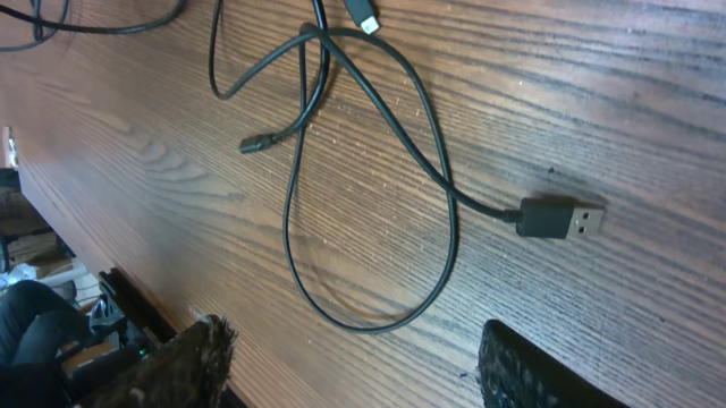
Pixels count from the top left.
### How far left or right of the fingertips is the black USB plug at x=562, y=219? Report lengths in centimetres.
right: 7.8 centimetres

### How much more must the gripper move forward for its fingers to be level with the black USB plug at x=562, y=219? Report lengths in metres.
0.055 metres

